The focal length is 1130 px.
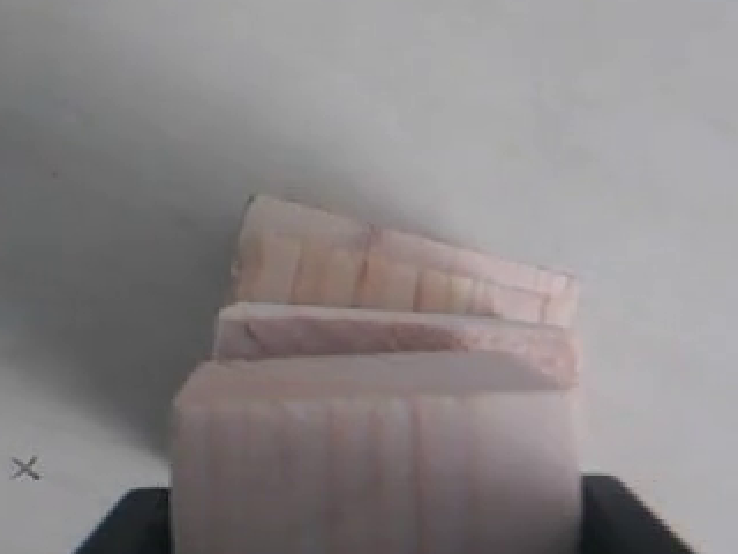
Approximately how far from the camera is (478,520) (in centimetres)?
10.9

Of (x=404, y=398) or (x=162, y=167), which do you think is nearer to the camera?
(x=404, y=398)

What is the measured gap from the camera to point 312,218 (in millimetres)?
254

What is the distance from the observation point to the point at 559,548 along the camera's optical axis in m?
0.106

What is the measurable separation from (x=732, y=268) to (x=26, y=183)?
0.209 m

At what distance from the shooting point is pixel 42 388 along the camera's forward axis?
0.329 meters

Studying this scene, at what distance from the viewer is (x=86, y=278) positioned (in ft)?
1.082

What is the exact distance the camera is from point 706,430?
13.33 inches

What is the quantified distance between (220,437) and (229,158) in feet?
0.770

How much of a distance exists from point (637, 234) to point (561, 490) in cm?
24.2

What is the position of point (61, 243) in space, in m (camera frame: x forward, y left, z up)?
(0.330, 0.089, 0.010)

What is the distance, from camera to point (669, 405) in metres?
0.338

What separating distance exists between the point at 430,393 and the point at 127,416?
0.236 m

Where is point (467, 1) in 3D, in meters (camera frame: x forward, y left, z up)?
(0.337, -0.029, 0.082)

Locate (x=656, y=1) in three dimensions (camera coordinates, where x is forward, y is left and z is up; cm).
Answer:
(34.0, -8.6, 8.2)

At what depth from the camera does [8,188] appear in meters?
0.329

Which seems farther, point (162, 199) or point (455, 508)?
point (162, 199)

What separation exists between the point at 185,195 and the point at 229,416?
0.233 meters

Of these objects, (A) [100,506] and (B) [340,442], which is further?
(A) [100,506]

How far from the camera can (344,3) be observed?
1.100ft
